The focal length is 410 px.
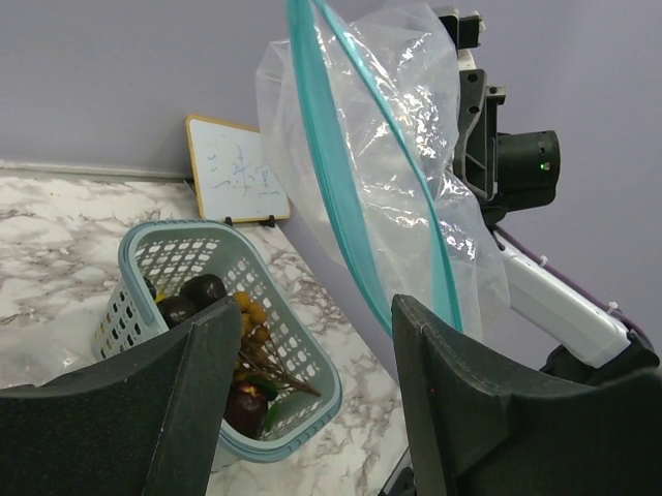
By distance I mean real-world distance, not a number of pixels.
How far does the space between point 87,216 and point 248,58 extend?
409mm

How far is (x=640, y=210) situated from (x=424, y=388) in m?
0.756

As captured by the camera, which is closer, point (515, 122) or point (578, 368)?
point (578, 368)

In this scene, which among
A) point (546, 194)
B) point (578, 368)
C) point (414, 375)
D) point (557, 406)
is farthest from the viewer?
point (578, 368)

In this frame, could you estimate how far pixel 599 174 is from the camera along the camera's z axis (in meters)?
0.692

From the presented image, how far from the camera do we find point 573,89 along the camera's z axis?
27.47 inches

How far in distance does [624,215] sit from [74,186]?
0.919 metres

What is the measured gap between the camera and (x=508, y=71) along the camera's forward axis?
74.3 cm

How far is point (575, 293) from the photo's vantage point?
0.434m

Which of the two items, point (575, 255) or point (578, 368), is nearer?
point (578, 368)

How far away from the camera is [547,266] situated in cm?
44.8

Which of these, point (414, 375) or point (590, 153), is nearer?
point (414, 375)

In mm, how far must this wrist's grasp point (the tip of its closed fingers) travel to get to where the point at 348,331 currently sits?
786

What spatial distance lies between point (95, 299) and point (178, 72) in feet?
1.317

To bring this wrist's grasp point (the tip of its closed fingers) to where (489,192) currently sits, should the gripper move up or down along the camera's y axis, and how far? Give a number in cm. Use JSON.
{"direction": "up", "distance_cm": 6.5}

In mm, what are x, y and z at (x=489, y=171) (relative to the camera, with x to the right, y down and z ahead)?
(120, -64, 312)

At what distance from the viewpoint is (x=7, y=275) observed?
49.5 centimetres

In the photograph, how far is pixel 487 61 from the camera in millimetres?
757

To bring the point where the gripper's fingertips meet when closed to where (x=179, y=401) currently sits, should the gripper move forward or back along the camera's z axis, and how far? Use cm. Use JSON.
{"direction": "back", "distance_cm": 6.1}

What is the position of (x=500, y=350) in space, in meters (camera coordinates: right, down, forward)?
(0.328, 0.193, 0.801)

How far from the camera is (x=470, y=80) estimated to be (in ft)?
1.032

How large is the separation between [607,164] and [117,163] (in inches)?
34.40

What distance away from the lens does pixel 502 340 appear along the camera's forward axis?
79.8 cm

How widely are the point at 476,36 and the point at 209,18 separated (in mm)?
495

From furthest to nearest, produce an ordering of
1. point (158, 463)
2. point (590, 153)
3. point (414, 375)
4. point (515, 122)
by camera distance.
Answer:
point (515, 122) > point (590, 153) > point (414, 375) > point (158, 463)

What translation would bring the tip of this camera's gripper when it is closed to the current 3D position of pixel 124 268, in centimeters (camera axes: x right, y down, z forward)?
(-20.5, -0.4, 25.8)

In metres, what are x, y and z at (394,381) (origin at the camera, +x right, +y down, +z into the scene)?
(0.135, 0.289, 0.911)
